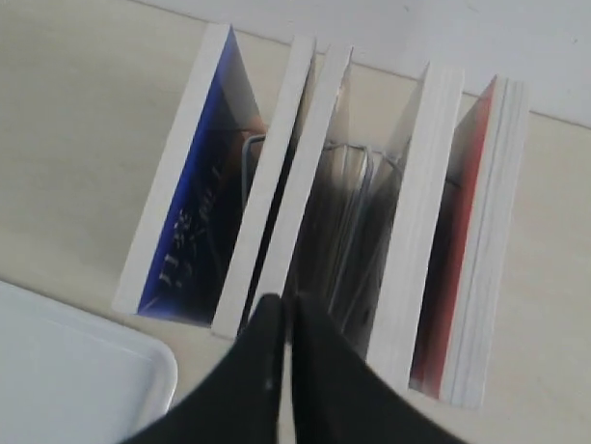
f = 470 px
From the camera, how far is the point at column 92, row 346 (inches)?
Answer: 15.8 in.
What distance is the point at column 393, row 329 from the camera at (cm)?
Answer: 19.1 cm.
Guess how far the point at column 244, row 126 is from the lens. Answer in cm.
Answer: 29.4 cm.
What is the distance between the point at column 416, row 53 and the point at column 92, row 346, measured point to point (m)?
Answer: 0.375 m.
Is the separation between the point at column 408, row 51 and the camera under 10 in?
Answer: No.
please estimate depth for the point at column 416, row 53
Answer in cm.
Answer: 42.1 cm.
